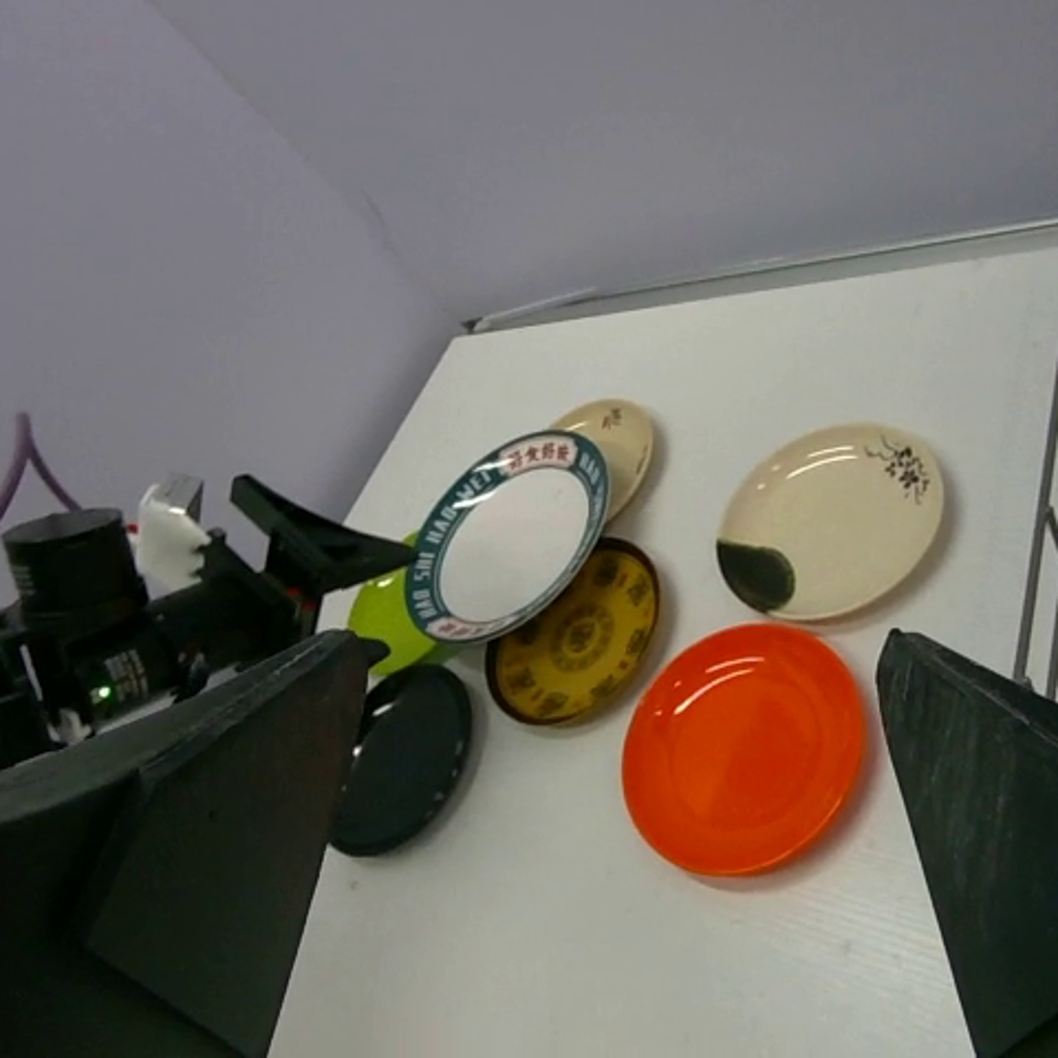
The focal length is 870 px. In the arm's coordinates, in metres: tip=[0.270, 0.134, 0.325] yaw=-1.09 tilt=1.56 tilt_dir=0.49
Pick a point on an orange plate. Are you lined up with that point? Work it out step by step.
Orange plate: at (743, 748)
Going straight down, the gripper lands at: (1035, 1007)
Offset right in the picture ≈ -0.119 m
Offset up in the picture ≈ 0.148 m
Picture right, in the arm's axes = (cos(yaw), sin(yaw)) = (cos(-1.09), sin(-1.09)) = (0.462, -0.887)
Picture up, in the arm's axes = (-sin(yaw), cos(yaw)) = (0.887, 0.462)
Move = offset right × picture right + offset up × picture up = -0.119 × (0.462, -0.887) + 0.148 × (0.887, 0.462) = (0.076, 0.174) m
New position = tip + move = (0.270, 0.134) + (0.076, 0.174) = (0.346, 0.308) m
Distance to move = √(0.076² + 0.174²) = 0.190 m
Lined up (within 0.02 m)? 0.190 ≥ 0.02, so no
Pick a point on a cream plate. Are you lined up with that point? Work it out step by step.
Cream plate: at (827, 527)
Going straight down, the gripper lands at: (1035, 1007)
Offset right in the picture ≈ -0.047 m
Offset up in the picture ≈ 0.284 m
Picture right, in the arm's axes = (cos(yaw), sin(yaw)) = (cos(-1.09), sin(-1.09)) = (0.462, -0.887)
Picture up, in the arm's axes = (-sin(yaw), cos(yaw)) = (0.887, 0.462)
Move = offset right × picture right + offset up × picture up = -0.047 × (0.462, -0.887) + 0.284 × (0.887, 0.462) = (0.230, 0.173) m
New position = tip + move = (0.270, 0.134) + (0.230, 0.173) = (0.500, 0.307) m
Distance to move = √(0.230² + 0.173²) = 0.288 m
Lined up (within 0.02 m)? 0.288 ≥ 0.02, so no
